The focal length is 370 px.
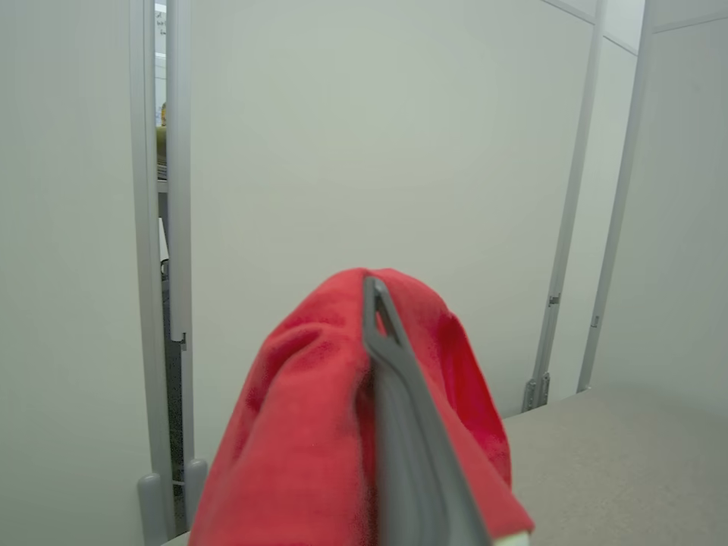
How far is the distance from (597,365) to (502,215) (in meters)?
0.553

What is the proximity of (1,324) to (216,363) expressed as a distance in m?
0.315

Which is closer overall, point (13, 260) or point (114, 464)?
point (13, 260)

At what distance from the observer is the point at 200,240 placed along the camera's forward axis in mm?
620

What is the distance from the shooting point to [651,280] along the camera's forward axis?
93.6cm

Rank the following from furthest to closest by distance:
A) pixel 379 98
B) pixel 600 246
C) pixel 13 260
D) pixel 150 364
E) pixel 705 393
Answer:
1. pixel 600 246
2. pixel 705 393
3. pixel 379 98
4. pixel 150 364
5. pixel 13 260

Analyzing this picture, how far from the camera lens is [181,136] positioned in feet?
1.868

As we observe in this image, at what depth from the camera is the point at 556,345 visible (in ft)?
3.990

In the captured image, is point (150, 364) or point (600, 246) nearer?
point (150, 364)

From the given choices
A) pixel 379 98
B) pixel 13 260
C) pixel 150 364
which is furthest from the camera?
pixel 379 98

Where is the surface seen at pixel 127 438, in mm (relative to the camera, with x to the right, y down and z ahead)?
(-412, 288, 631)

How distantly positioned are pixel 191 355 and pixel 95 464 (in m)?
0.237

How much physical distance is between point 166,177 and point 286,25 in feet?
1.041

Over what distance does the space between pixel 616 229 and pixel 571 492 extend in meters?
0.778

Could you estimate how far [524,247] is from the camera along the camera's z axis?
1033 millimetres

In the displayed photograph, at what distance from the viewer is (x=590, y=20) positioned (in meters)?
0.916

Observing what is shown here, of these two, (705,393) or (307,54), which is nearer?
(307,54)

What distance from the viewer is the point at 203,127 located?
580 mm

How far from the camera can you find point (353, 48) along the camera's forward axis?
0.660 metres

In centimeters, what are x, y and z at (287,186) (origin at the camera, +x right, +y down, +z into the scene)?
(-13.9, -15.7, 66.8)

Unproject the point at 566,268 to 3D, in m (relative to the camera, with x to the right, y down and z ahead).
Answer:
(0.626, -0.015, 1.146)

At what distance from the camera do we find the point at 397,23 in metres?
0.687

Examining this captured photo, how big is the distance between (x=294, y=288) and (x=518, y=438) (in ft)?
1.596
